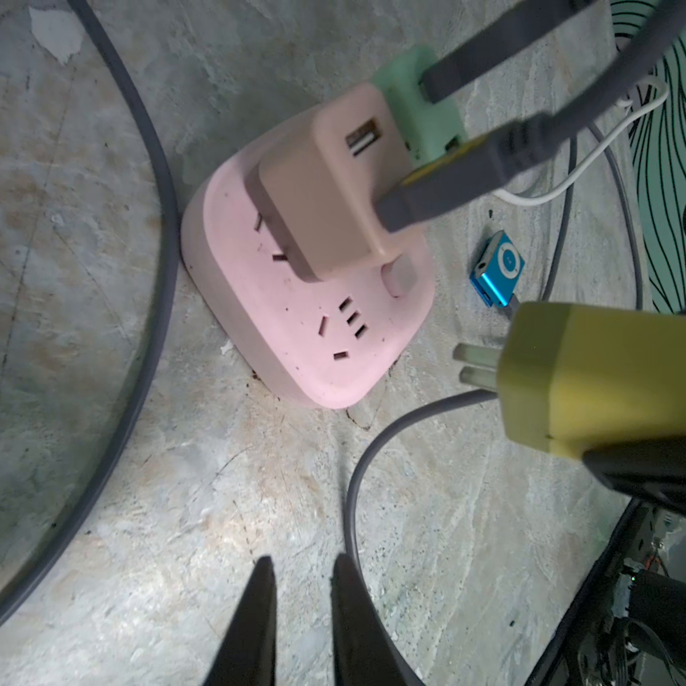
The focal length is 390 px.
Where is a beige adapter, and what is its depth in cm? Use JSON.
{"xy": [317, 179], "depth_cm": 10.0}
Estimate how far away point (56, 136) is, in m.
0.13
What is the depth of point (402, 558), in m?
0.21
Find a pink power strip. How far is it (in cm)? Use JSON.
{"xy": [320, 336], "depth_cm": 14.5}
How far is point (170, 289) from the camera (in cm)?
14.1
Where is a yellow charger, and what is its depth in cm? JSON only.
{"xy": [603, 377], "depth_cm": 8.5}
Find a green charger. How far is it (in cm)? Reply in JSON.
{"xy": [431, 124], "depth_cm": 11.1}
